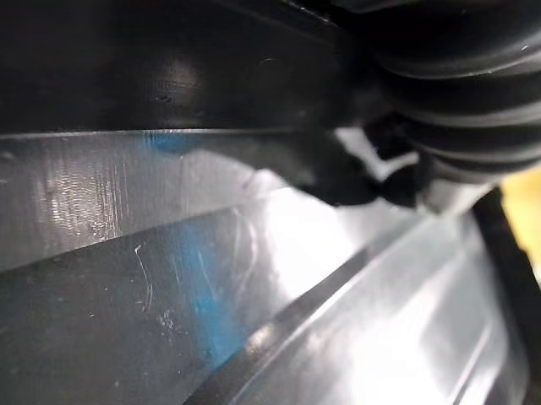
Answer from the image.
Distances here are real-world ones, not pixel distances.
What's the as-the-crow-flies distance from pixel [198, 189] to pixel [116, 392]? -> about 5.5 cm
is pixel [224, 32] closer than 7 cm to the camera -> yes
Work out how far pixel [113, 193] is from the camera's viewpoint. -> about 6.3 cm
